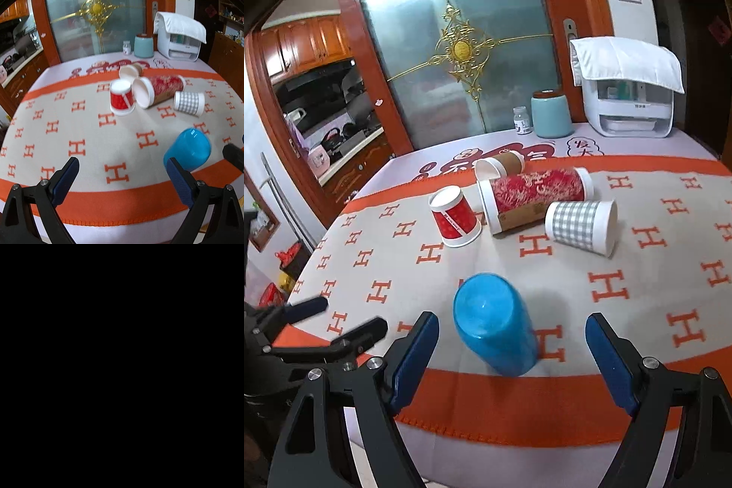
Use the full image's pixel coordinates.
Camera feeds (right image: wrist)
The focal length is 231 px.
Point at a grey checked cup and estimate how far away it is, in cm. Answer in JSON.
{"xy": [580, 225], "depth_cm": 27.6}
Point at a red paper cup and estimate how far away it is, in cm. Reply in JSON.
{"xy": [455, 217], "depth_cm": 33.8}
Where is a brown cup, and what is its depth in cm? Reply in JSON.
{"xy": [499, 165], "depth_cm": 41.4}
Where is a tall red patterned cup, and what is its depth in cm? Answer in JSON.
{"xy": [533, 199], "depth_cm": 32.2}
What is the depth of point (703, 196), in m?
0.338
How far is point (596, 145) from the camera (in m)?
0.536
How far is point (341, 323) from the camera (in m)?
0.315
